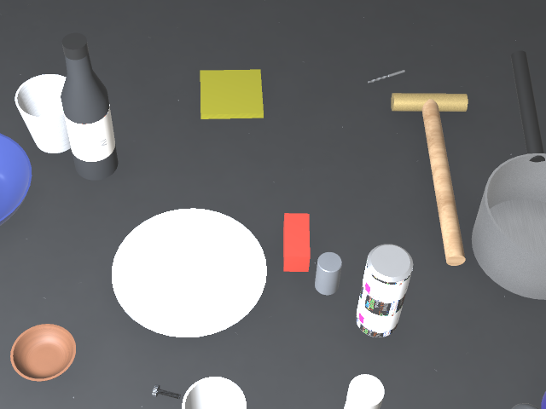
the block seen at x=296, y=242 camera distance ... 119.8 cm
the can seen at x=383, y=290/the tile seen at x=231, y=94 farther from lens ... The tile
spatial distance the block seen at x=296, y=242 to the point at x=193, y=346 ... 18.8 cm
